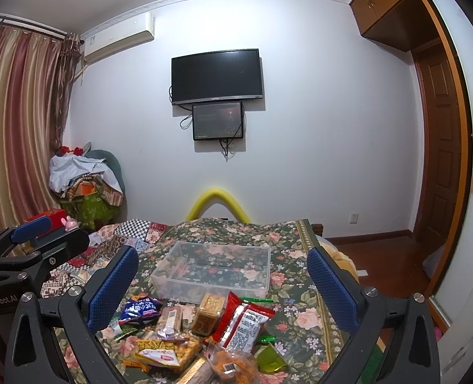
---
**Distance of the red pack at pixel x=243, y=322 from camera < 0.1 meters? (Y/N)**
N.

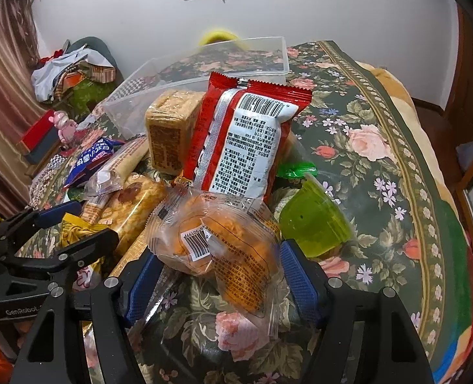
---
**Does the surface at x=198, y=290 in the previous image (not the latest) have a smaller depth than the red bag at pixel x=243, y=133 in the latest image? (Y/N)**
N.

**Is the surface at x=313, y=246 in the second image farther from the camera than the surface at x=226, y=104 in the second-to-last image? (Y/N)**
N.

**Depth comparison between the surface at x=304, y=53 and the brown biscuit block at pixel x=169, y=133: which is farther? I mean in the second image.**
The surface at x=304, y=53.

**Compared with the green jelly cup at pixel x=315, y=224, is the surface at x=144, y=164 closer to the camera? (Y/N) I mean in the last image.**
N.

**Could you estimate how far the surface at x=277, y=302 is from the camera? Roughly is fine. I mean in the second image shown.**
Approximately 0.1 meters.

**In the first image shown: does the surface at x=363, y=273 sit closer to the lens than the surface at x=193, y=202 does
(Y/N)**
Y.

